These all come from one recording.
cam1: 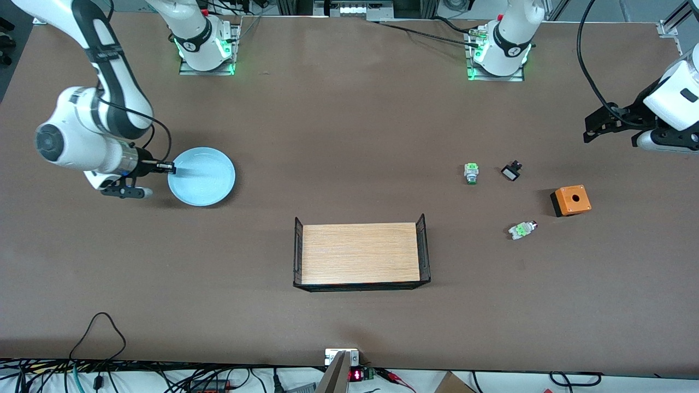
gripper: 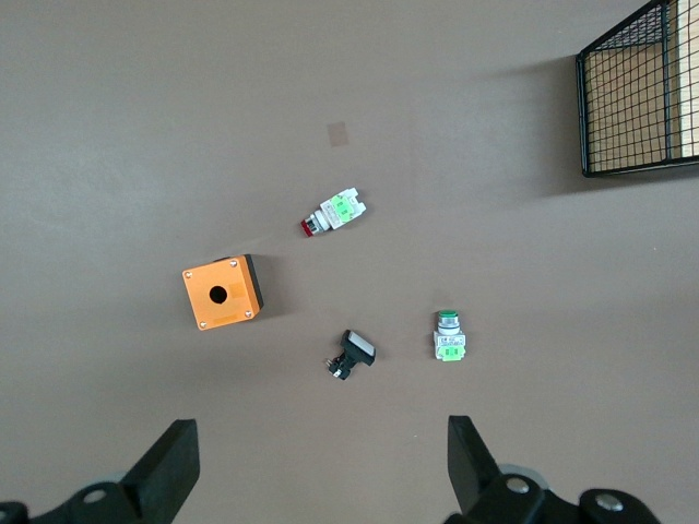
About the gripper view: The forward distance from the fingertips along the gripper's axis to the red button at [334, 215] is 383 millimeters.
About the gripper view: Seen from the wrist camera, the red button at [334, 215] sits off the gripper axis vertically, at 94 millimeters up.
